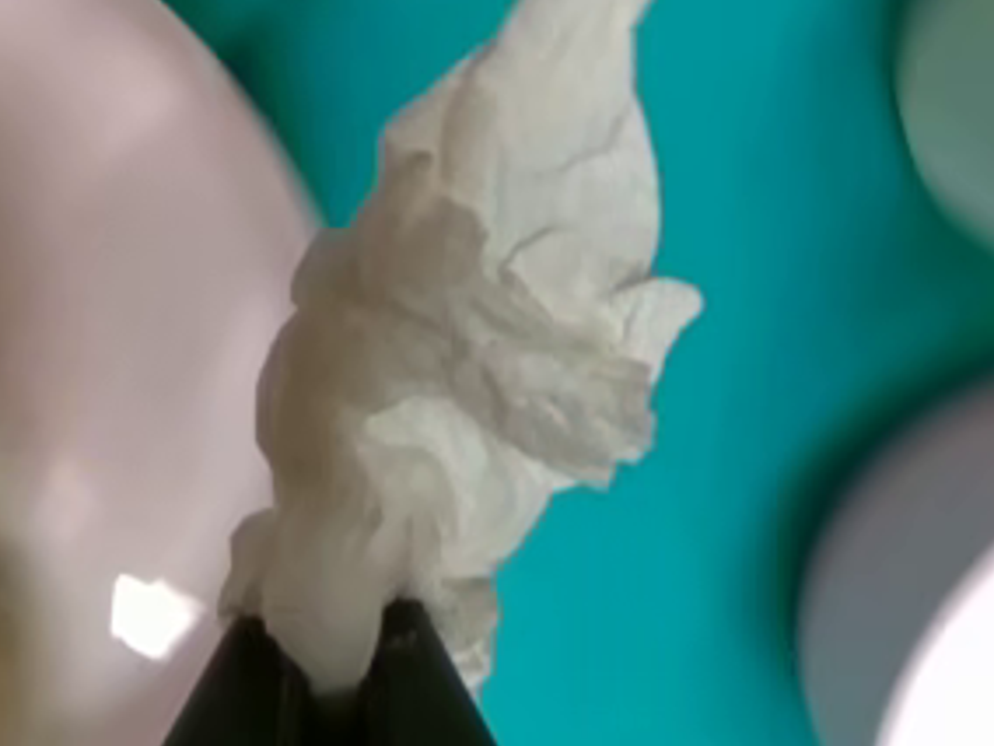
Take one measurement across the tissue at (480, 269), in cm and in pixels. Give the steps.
Physical size ~ 2.7 cm
Opposite edges: (370, 200), (654, 380)
Size in the image = sqrt((654 - 370)**2 + (380 - 200)**2) = 336 px
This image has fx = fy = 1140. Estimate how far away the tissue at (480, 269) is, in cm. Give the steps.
Distance = focal length * physical size / size in the image = 1140 * 2.7 / 336 = 9.2 cm
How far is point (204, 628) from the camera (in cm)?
19.8
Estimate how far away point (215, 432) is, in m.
0.186
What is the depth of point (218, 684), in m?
0.075
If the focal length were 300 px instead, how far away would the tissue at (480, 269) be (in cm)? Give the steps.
Distance = focal length * physical size / size in the image = 300 * 2.7 / 336 = 2.4 cm
